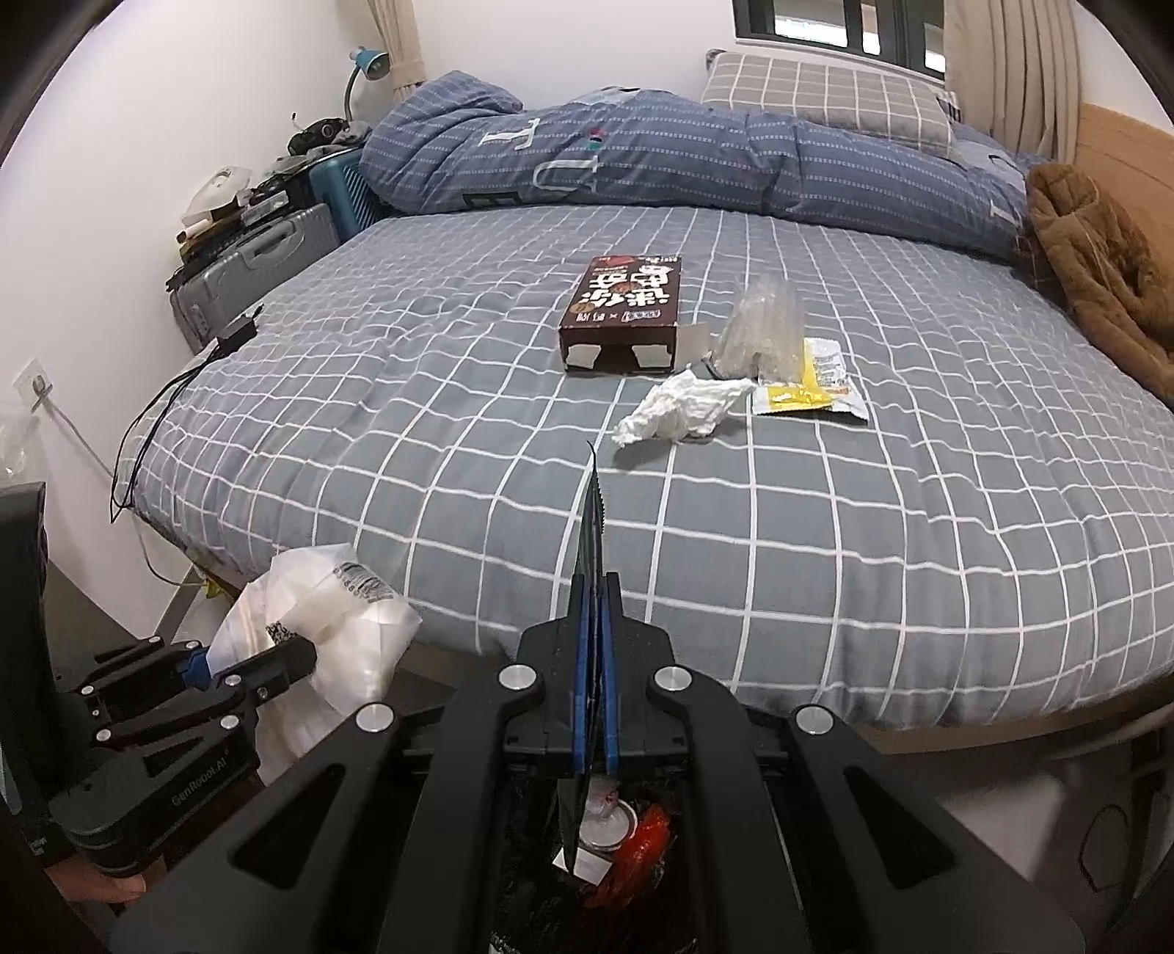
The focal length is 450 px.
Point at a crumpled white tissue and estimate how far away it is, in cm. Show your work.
Location: (682, 414)
Opposite edges: (657, 386), (708, 435)
Apparent size = sqrt((708 - 657)^2 + (435 - 386)^2) = 71 px
Actual size: about 4.4 cm
Distance = focal length * actual size / apparent size = 450 * 4.4 / 71 = 27.9 cm
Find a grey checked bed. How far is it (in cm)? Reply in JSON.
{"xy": [807, 550], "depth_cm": 21.8}
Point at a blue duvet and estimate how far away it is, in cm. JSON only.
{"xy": [661, 161], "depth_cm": 70.6}
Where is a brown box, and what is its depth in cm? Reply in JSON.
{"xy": [623, 308], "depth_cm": 33.8}
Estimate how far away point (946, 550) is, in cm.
20.8
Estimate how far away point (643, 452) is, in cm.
27.5
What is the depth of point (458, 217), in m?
0.895
